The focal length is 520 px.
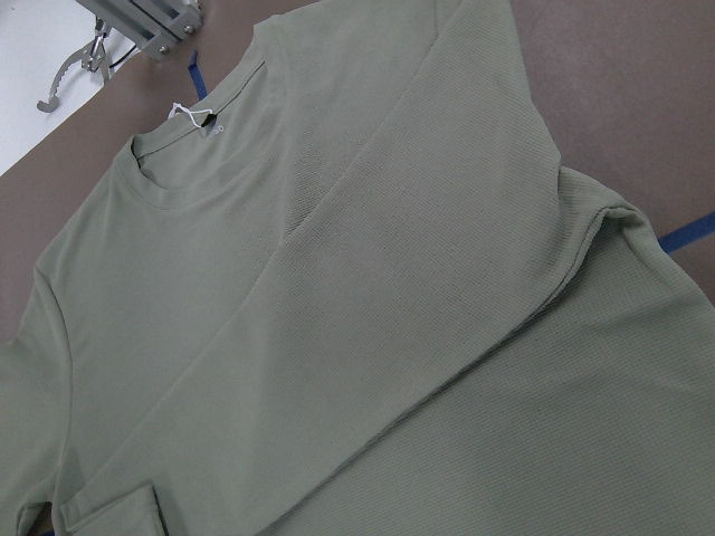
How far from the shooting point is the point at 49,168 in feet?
1.838

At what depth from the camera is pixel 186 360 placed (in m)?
0.423

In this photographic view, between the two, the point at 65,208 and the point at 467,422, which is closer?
the point at 467,422

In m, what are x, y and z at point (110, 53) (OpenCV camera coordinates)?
(-0.345, -0.296, 0.714)

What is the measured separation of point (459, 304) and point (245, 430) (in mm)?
185

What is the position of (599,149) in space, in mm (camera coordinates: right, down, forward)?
(147, -72, 316)

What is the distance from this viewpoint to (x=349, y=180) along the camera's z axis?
1.269ft

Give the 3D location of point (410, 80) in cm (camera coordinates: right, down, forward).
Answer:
(3.8, -13.7, 38.2)

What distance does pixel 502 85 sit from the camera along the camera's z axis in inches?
13.36

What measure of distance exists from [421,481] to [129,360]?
278mm

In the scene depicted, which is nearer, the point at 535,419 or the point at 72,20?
the point at 535,419

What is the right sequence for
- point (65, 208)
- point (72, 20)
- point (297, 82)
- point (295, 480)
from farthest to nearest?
point (72, 20)
point (65, 208)
point (297, 82)
point (295, 480)

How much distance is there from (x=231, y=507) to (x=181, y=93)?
1.204 ft

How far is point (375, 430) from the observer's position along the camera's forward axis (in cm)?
33.7

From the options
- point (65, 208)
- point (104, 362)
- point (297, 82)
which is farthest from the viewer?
point (65, 208)

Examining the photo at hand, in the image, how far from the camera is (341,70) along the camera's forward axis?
41.3cm

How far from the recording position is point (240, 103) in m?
0.454

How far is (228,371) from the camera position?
1.314 feet

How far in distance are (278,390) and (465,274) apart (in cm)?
15.9

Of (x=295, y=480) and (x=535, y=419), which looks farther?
(x=295, y=480)

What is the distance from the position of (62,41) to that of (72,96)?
0.113 metres

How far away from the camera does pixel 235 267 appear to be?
0.421 meters

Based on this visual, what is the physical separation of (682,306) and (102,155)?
51.8 centimetres
